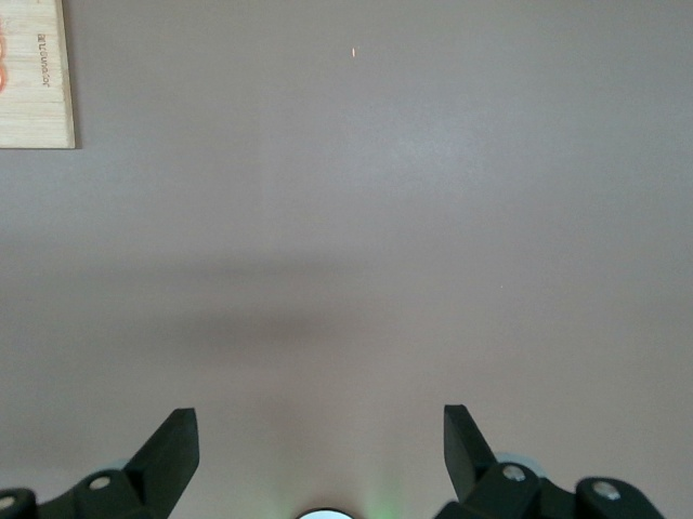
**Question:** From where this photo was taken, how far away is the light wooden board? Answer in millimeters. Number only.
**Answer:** 596

